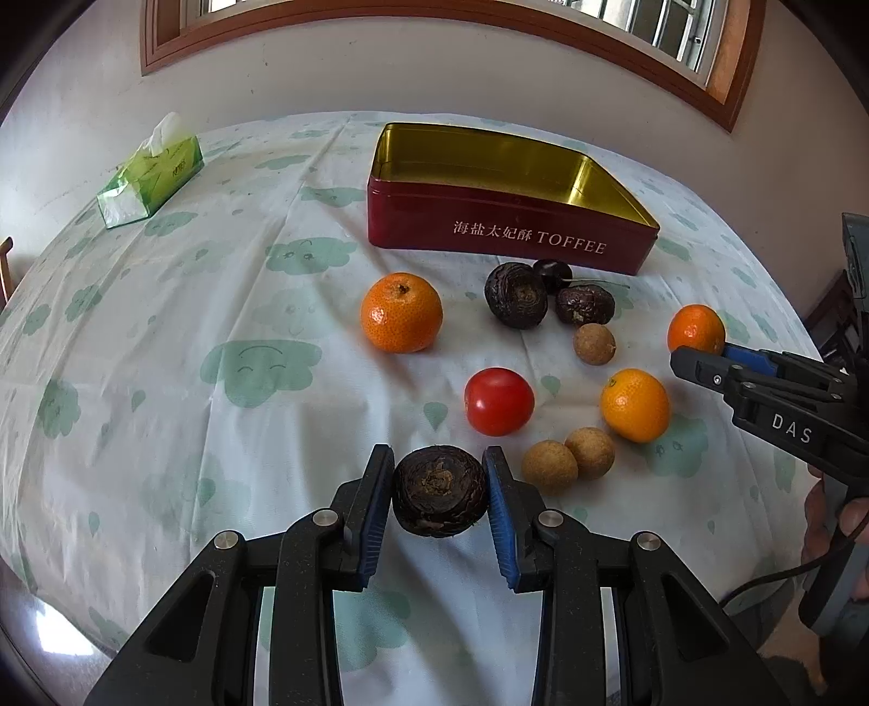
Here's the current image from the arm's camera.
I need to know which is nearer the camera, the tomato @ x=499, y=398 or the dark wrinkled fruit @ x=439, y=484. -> the dark wrinkled fruit
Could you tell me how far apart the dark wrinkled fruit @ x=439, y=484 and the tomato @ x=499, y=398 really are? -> 4.8 centimetres
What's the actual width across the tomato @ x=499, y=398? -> 3.0 centimetres
